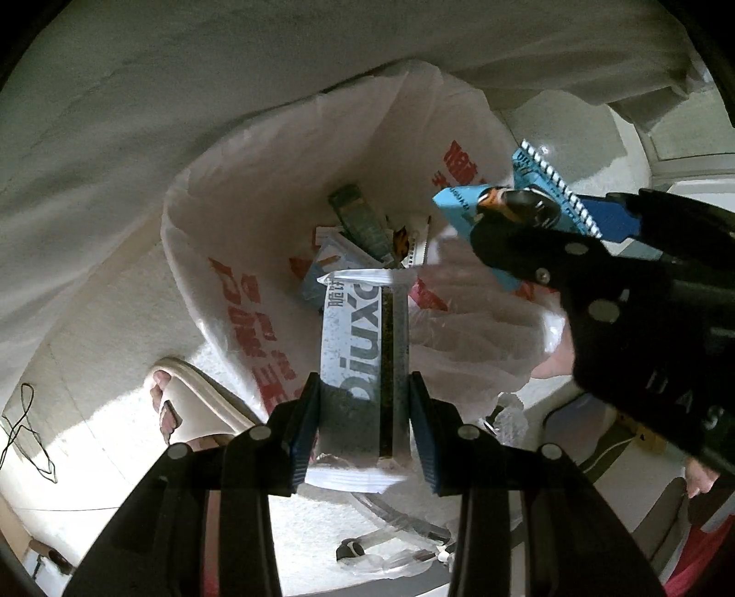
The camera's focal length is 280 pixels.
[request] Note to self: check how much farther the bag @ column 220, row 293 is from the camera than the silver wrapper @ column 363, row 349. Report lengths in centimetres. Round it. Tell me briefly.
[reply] Just about 4 cm.
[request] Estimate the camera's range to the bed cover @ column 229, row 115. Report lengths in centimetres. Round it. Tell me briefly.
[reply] The bed cover @ column 229, row 115 sits about 9 cm away.
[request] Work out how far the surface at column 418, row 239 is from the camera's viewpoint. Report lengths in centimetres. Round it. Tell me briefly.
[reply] Estimated at 31 cm.
